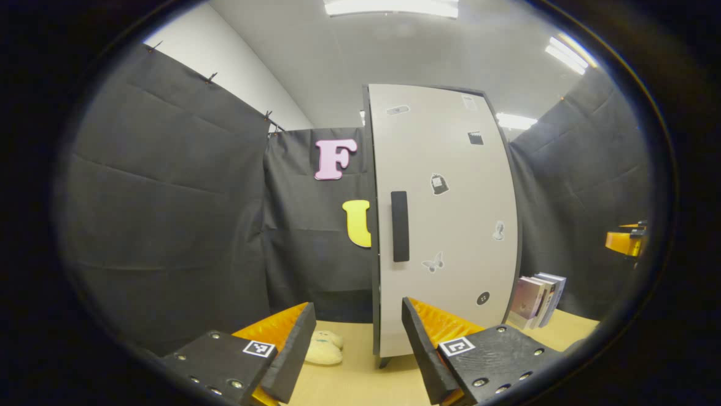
Q: Give me the range from the camera to the black handle at pixel 400,227. Use a full sentence.
A: The camera sees the black handle at pixel 400,227 at a depth of 43.2 cm.
Q: Tell me the distance between the camera and the point at 475,111. Use a full sentence.
A: From the lens, the point at 475,111 is about 48.2 cm away.
Q: Find the distance between the beige soft toy at pixel 322,349 and the camera. Use a full sentence.
A: The z-distance from the camera to the beige soft toy at pixel 322,349 is 48.0 cm.
Q: Does the point at 252,277 appear deeper in the image than the point at 508,215?
A: yes
Q: Please determine whether the point at 429,213 is closer to the camera than the point at 357,315.
A: yes
Q: What's the as-the-crow-flies distance from the black handle at pixel 400,227 to the point at 357,315? Use a full sentence.
A: The distance from the black handle at pixel 400,227 to the point at 357,315 is 96.7 cm.
